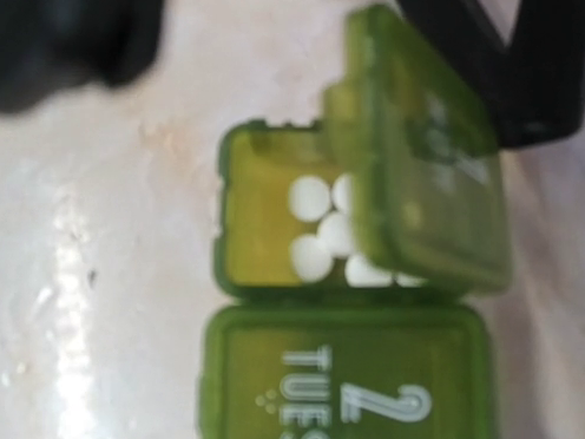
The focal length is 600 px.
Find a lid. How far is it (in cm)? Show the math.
Location: (298, 378)
Endpoints: (203, 377), (492, 377)
Size in pixels = 492 - 203 = 289 px
Real size ≈ 4.1 cm
Distance = focal length * real size / size in pixels = 600 * 4.1 / 289 = 8.5 cm
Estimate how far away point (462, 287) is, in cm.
8.6
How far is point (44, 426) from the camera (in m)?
0.10
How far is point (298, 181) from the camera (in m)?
0.10
